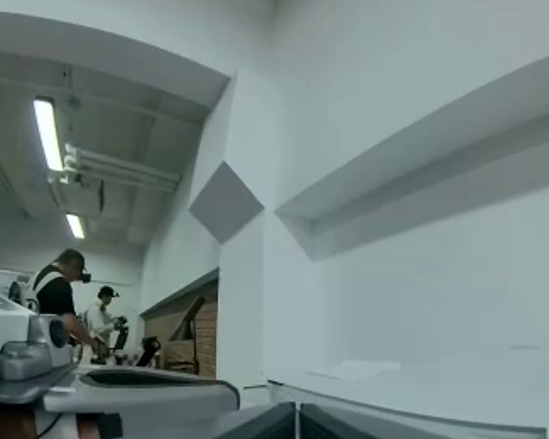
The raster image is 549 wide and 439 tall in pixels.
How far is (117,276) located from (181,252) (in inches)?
153.52

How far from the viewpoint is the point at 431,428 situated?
5.49 inches

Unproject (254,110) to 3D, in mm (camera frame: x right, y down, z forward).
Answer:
(-82, -421, 989)

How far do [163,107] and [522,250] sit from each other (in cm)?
294.2

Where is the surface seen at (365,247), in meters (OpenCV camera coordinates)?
(0.256, 0.073, 0.685)

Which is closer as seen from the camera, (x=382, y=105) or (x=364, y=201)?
(x=382, y=105)

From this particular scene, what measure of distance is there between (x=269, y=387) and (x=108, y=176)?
3.39 m

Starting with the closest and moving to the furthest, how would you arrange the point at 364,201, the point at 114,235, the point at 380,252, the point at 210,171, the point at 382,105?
the point at 382,105
the point at 380,252
the point at 364,201
the point at 210,171
the point at 114,235

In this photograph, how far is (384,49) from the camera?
0.59 metres

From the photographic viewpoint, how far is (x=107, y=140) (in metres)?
2.96

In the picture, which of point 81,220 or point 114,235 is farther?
point 114,235

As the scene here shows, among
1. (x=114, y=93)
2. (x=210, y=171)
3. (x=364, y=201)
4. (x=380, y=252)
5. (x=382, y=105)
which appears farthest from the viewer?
(x=114, y=93)

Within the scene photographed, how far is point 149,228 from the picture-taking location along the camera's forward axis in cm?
496.1

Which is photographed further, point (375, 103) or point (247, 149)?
point (247, 149)

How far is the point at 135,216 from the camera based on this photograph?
179.05 inches

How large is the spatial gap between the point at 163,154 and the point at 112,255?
327.3 cm

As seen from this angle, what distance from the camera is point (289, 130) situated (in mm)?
905

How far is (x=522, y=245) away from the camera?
1.147ft

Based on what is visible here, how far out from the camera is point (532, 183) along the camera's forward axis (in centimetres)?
36.0

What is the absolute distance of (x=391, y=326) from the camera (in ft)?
1.78

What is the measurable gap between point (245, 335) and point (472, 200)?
737 mm

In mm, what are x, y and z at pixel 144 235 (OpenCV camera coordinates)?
(-2723, 254, 5157)

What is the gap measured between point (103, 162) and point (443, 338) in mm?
3337
